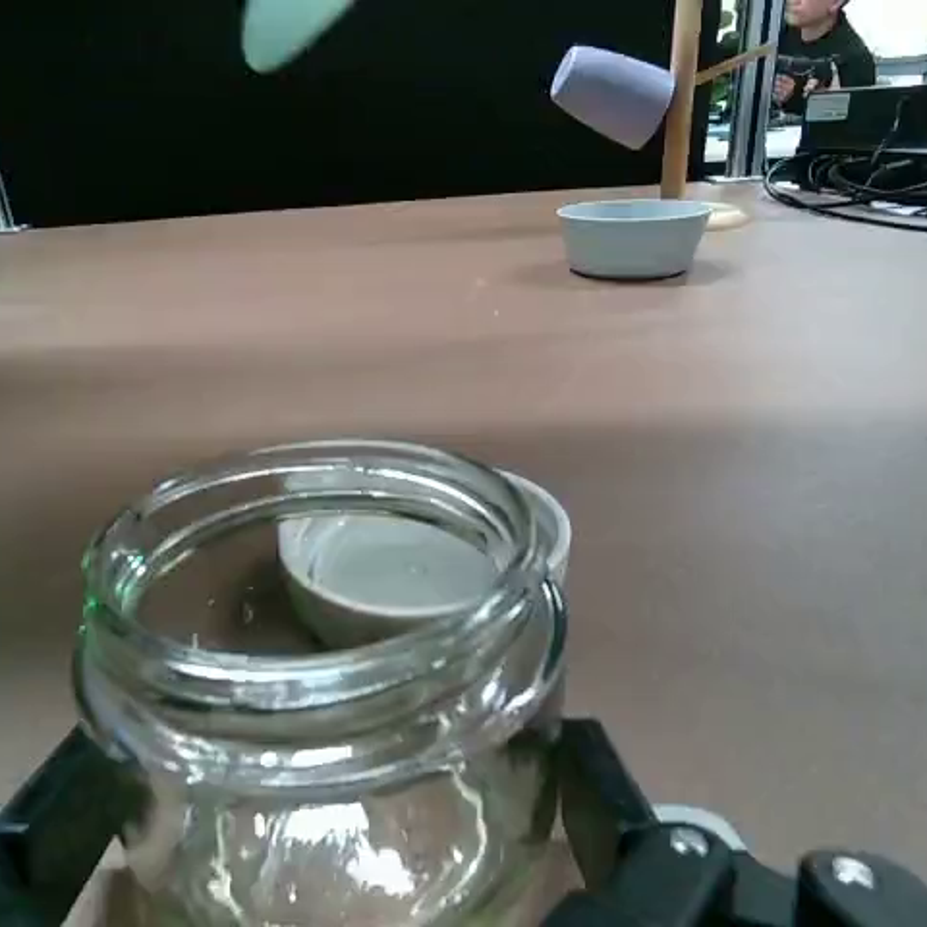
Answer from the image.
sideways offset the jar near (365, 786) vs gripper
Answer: 0.5 cm to the right
